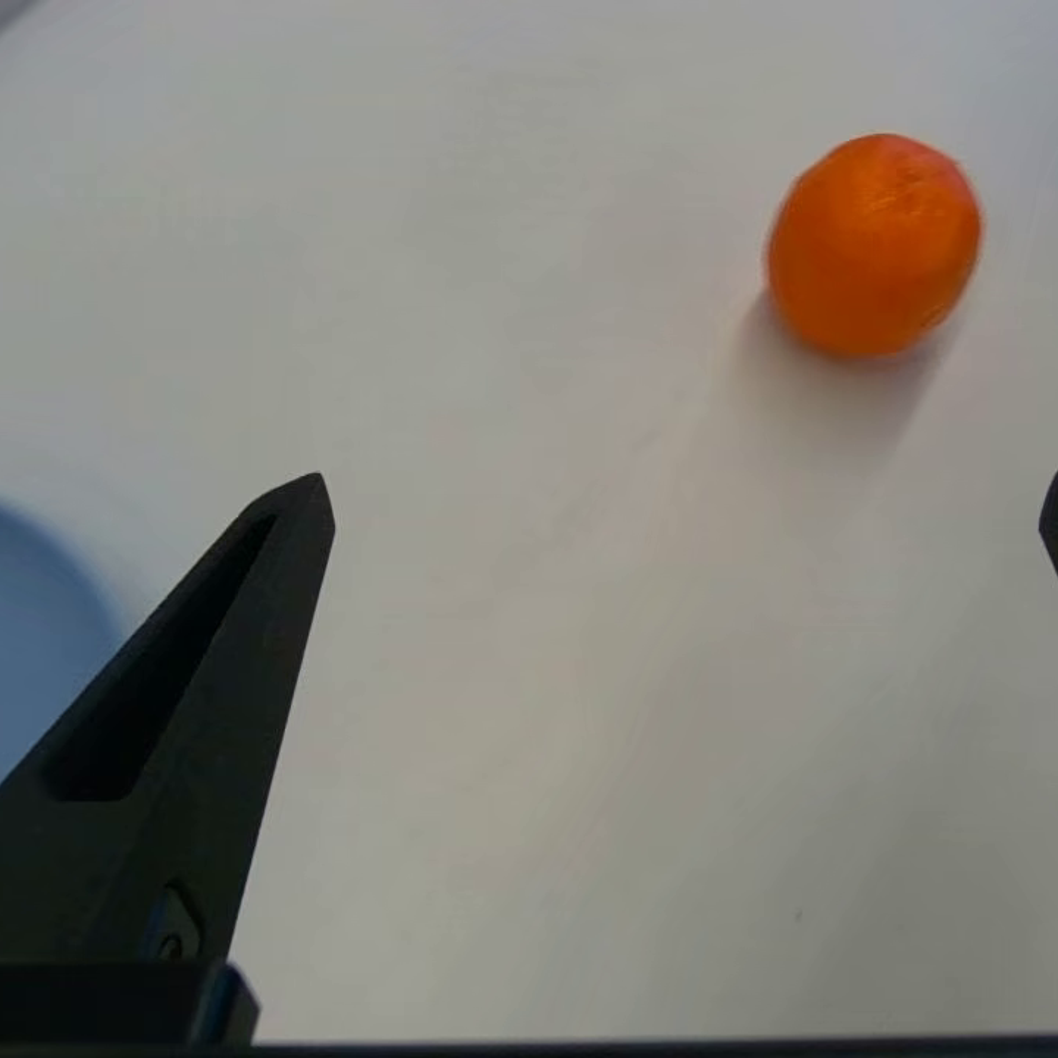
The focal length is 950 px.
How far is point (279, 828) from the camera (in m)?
0.299
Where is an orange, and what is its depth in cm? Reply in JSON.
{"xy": [872, 252], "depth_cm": 31.5}
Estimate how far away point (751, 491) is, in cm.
34.8
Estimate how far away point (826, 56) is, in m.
0.432
